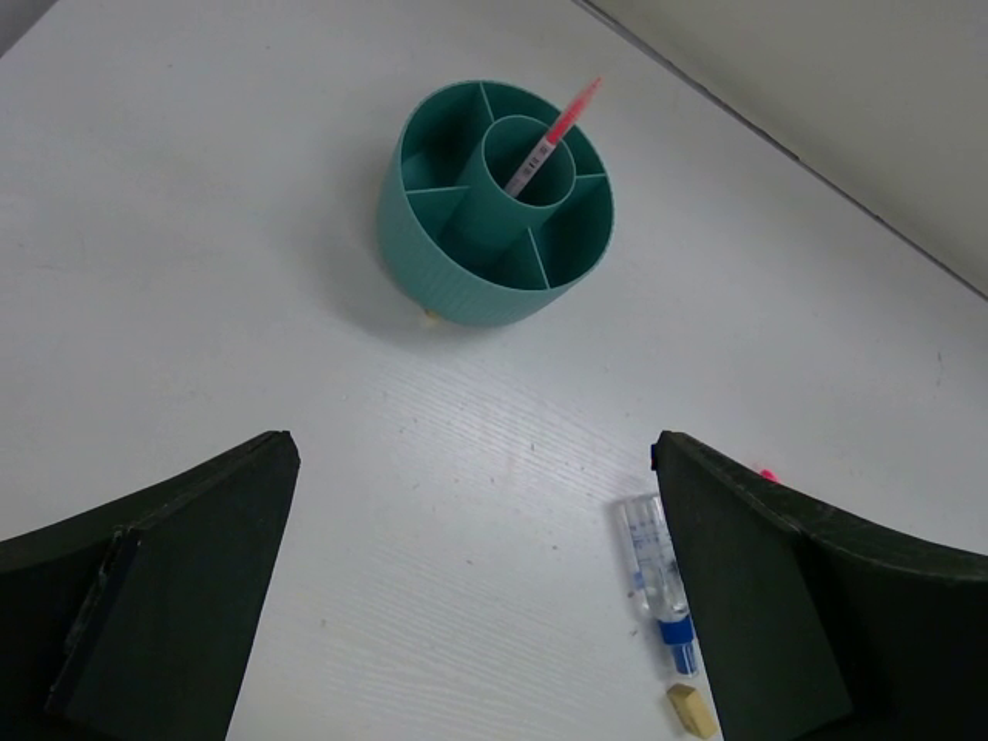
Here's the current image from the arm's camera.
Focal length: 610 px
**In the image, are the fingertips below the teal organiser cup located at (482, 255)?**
Yes.

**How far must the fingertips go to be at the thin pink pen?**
27.3 centimetres.

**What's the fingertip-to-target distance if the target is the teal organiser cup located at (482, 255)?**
28.1 centimetres.

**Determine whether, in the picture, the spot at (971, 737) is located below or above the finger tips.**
Below.

